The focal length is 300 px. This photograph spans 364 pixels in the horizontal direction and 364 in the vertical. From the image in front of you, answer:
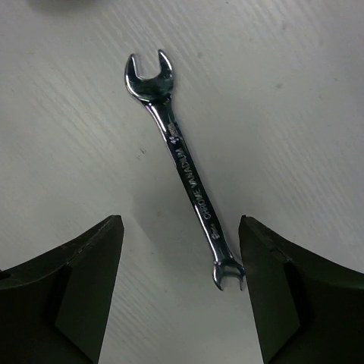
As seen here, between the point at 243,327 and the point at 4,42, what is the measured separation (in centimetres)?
20.4

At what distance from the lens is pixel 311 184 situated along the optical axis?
15.1 cm

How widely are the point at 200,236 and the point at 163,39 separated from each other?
0.10 meters

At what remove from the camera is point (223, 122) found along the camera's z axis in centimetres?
14.7

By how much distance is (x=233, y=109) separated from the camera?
0.474 ft

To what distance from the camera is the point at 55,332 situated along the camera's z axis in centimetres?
7.4

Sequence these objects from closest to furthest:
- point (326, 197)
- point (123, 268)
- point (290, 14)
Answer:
point (290, 14), point (326, 197), point (123, 268)

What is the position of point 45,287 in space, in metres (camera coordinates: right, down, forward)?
(-0.032, 0.025, 0.069)

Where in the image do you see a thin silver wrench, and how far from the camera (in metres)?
(182,163), 0.151 metres

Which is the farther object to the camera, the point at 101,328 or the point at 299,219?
the point at 299,219

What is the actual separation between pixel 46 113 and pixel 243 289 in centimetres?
14.5

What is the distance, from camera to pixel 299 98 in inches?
5.52

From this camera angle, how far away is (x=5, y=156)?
163 mm

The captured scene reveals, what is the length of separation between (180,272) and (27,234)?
9.4 cm

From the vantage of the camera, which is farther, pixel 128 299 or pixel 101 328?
pixel 128 299

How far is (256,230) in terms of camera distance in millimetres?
118

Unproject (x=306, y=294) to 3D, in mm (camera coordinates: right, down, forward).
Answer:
(28, 26, 68)

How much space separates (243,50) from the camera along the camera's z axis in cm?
13.6
